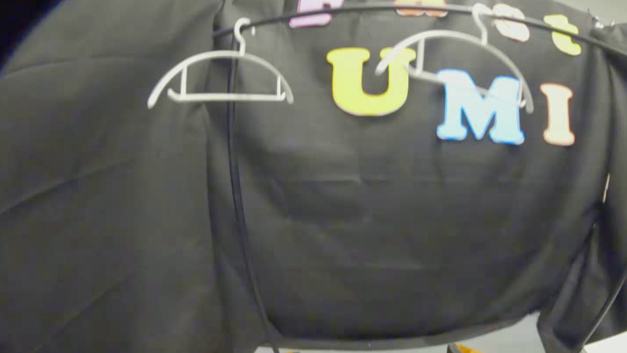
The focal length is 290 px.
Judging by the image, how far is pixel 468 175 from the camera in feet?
3.079

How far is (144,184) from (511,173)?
4.442 ft

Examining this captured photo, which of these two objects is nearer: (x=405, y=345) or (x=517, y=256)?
(x=517, y=256)

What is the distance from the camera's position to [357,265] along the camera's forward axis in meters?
1.085

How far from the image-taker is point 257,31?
1.094 meters

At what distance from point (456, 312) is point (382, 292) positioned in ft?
1.388

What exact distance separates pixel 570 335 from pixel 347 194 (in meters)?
1.459

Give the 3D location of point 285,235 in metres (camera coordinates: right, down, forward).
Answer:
(-0.120, 0.265, 1.113)

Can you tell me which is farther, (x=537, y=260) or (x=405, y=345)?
(x=405, y=345)

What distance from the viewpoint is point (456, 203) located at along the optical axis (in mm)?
964

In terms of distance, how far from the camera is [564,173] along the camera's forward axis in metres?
0.843

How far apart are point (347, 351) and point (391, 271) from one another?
0.578 meters

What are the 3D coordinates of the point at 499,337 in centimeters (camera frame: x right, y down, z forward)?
(97.8, 97.4, 102.0)

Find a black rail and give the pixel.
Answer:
(451, 9)

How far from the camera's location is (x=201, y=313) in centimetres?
96.9

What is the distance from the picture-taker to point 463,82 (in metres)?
0.909

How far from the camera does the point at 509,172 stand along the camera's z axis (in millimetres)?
896
